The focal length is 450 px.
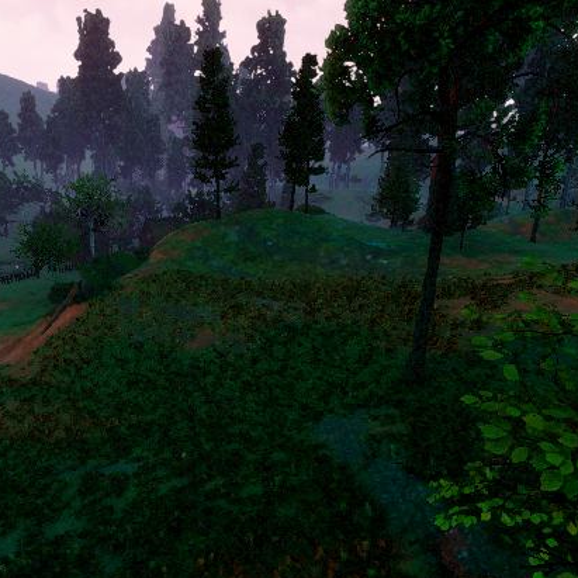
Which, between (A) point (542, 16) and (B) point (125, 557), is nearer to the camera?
(B) point (125, 557)

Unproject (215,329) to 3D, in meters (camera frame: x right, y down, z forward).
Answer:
(-4.98, 2.77, 29.96)

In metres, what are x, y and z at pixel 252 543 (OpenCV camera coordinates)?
(-0.86, 5.83, 10.23)

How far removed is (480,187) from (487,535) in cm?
1028

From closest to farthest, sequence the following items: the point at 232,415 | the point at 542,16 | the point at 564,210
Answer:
the point at 542,16 < the point at 232,415 < the point at 564,210

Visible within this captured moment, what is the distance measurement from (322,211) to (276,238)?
874 inches

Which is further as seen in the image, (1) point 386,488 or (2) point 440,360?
(2) point 440,360

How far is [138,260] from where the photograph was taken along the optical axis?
41.3 m

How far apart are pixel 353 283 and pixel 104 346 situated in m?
20.3

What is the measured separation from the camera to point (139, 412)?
2330cm

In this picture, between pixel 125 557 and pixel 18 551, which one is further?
pixel 18 551

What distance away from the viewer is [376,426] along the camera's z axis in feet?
54.4

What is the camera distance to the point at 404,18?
529 inches

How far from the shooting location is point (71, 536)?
12593 mm

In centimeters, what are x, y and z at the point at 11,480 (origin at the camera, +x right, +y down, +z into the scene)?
(-1165, 805, 1803)

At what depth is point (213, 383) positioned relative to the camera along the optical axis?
24657mm

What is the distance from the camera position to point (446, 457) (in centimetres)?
1301

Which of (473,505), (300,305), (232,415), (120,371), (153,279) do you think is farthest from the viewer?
(153,279)

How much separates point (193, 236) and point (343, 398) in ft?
93.6

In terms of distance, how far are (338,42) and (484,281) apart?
82.2ft

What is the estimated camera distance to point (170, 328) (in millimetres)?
30591

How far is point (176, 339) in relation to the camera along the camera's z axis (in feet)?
97.0

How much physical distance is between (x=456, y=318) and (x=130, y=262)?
91.0 ft
